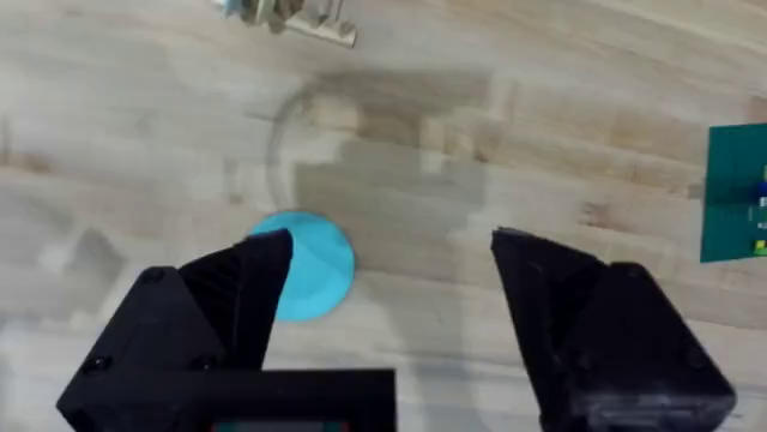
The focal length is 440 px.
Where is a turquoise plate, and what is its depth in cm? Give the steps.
Location: (309, 264)
Edge pixels: (292, 211), (323, 315)
Apparent size = sqrt((323 - 292)^2 + (315 - 211)^2) = 109 px
Physical size ≈ 11.3 cm
Distance = focal length * physical size / apparent size = 440 * 11.3 / 109 = 45.6 cm
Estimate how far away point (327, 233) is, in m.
0.44
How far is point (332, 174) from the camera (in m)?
0.44
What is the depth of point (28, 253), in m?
0.41
